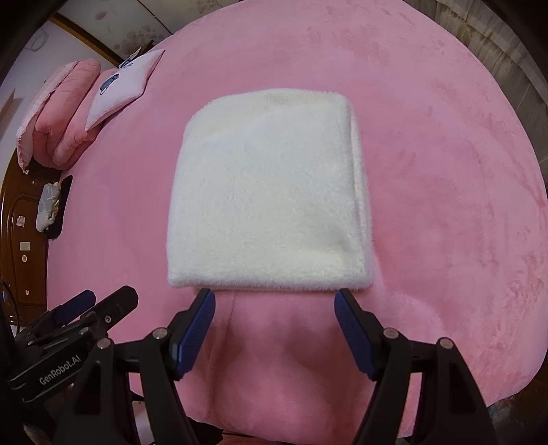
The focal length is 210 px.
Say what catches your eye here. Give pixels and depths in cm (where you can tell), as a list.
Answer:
- white pillow (123,86): 54.8 cm
- pink bedspread (445,171): 19.7 cm
- rolled pink quilt (58,116)

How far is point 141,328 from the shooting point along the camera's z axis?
32.9 centimetres

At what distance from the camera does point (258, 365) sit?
0.239 m

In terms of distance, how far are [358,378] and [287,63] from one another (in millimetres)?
537

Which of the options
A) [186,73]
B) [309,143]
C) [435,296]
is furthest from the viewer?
[186,73]

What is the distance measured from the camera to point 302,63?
308 millimetres

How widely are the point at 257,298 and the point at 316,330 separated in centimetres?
8.3

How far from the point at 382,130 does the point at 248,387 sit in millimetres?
403

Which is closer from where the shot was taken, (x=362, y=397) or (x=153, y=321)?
(x=362, y=397)

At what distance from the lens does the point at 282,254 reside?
240 mm

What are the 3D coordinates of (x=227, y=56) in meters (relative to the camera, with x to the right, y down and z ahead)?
(-0.129, -0.479, 0.403)

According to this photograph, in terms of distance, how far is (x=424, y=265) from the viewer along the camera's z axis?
0.637 feet

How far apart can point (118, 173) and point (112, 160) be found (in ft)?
0.372

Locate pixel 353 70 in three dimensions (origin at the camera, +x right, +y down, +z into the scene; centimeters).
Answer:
(13.7, -28.7, 26.7)

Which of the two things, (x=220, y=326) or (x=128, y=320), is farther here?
(x=128, y=320)

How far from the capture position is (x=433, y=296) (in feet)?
0.600

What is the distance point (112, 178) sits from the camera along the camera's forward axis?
46.4cm

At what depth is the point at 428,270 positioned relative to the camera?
19.1 cm
